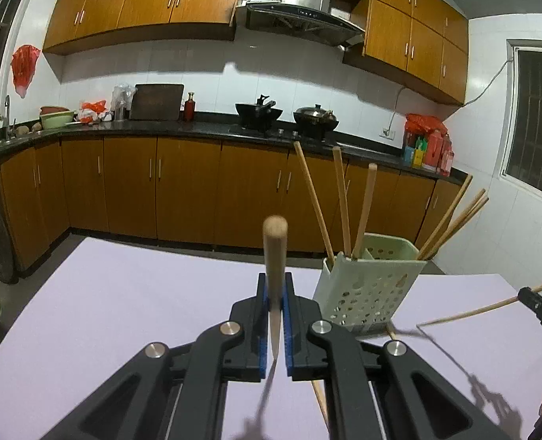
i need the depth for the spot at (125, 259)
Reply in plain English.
Roughly 15.4 inches from the viewpoint.
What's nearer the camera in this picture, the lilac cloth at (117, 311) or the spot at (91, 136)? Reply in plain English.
That would be the lilac cloth at (117, 311).
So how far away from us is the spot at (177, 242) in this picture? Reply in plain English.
It's about 60.8 inches away.
